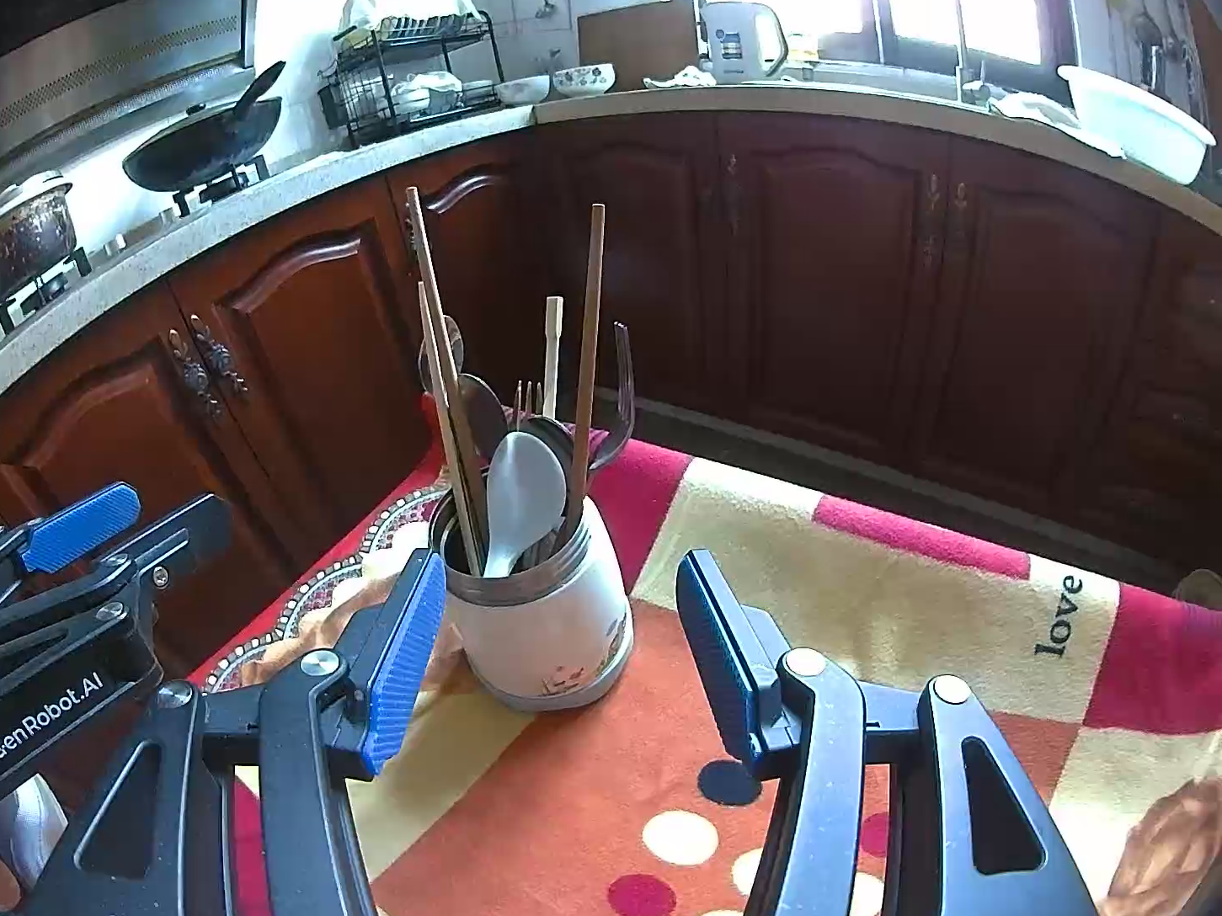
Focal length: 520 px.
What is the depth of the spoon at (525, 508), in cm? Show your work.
Real size ≈ 5.8 cm
Edge pixels: (523, 552), (529, 434)
Size in the image = √((529 - 523)² + (552 - 434)²) = 118 px
Distance from the camera = focal length · real size / size in the image = 520 · 5.8 / 118 = 25.6 cm
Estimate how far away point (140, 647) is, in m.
0.075
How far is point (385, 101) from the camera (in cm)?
106.0
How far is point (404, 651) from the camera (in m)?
0.091
